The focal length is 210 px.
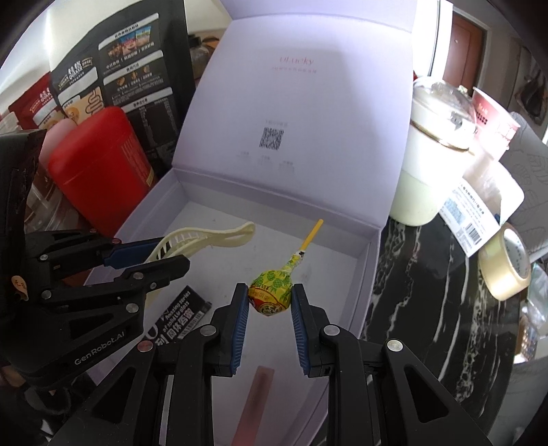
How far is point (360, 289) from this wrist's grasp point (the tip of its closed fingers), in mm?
72

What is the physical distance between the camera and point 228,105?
0.18 metres

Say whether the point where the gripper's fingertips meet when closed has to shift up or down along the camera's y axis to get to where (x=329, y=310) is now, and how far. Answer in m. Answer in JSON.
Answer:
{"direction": "down", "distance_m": 0.031}

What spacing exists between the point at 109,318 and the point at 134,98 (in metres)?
0.23

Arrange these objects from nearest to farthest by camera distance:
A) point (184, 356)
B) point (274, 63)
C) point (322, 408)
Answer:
point (184, 356) → point (322, 408) → point (274, 63)

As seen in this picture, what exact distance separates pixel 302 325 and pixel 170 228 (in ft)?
0.67

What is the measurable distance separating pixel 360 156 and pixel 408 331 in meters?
0.17

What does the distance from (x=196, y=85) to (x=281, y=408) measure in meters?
0.34

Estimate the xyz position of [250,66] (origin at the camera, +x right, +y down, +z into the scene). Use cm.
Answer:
(-2.0, -17.2, 16.6)

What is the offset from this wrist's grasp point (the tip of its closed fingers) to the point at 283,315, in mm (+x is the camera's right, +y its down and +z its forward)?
(11, 34, 45)

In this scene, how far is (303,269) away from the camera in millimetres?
196

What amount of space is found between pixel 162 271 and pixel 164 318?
2.28 inches

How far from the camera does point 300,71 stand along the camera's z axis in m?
0.15

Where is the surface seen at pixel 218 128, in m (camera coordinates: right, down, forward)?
(-0.050, -0.104, 0.185)

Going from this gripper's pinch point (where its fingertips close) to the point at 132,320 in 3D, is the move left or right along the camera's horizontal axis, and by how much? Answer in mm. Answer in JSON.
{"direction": "left", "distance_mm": 69}

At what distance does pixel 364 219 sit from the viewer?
15.5 centimetres

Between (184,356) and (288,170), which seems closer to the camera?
(184,356)

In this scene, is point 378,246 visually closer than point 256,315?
Yes

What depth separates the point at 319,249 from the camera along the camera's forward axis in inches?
8.09

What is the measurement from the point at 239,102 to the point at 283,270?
161 millimetres

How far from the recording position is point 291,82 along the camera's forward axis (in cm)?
15.6

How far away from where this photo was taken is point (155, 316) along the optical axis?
0.576 ft

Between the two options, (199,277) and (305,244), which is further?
(199,277)

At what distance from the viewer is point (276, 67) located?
0.16 meters

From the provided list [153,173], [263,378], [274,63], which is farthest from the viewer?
[153,173]

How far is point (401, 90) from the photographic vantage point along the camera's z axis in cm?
12.4

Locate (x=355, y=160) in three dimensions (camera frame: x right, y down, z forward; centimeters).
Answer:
(6.7, -5.8, 15.0)
